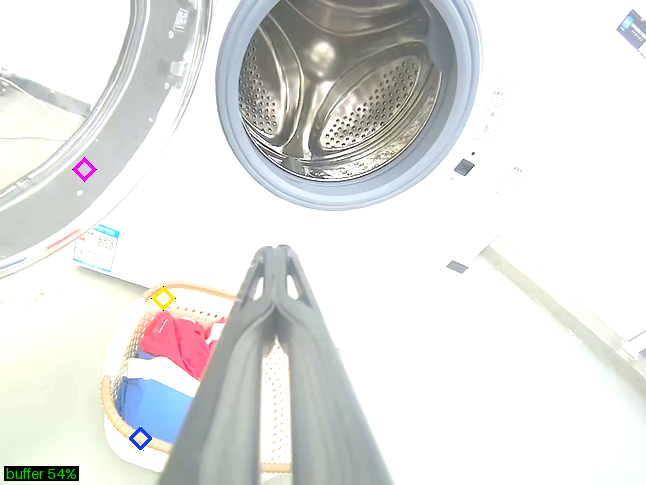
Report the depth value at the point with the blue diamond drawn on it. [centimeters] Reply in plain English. Its depth is about 32.9 cm.
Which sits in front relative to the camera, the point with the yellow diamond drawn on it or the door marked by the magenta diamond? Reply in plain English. The door marked by the magenta diamond is closest.
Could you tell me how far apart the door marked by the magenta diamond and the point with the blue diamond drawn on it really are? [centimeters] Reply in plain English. ~27.8 cm
